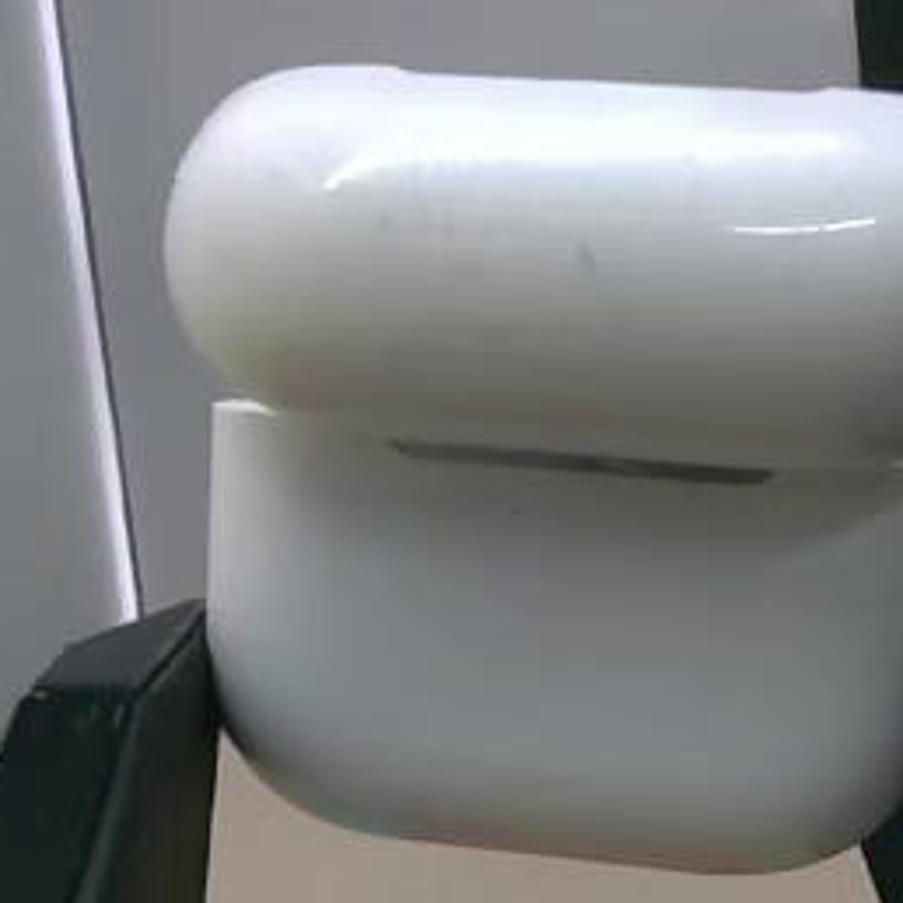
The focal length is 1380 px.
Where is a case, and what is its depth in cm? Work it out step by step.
Pixel: (589, 607)
Edges: (577, 855), (618, 86)
Size in the image = √((618 - 577)² + (855 - 86)²) = 770 px
True size ≈ 4.9 cm
Distance = focal length × true size / size in the image = 1380 × 4.9 / 770 = 8.8 cm
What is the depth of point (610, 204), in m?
0.07
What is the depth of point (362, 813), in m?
0.09
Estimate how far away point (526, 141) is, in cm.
7.3
